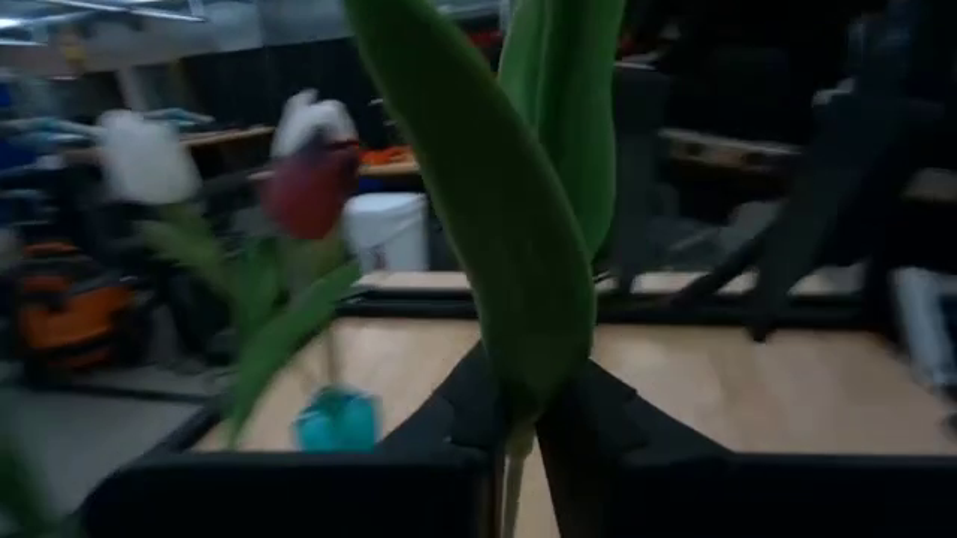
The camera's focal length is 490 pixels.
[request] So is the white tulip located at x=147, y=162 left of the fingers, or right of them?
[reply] left
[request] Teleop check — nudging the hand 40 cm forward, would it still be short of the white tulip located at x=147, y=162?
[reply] no
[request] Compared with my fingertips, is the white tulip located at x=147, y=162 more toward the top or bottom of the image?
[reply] top
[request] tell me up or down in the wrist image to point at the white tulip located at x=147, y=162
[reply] up
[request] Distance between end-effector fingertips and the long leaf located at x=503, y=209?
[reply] 4 cm
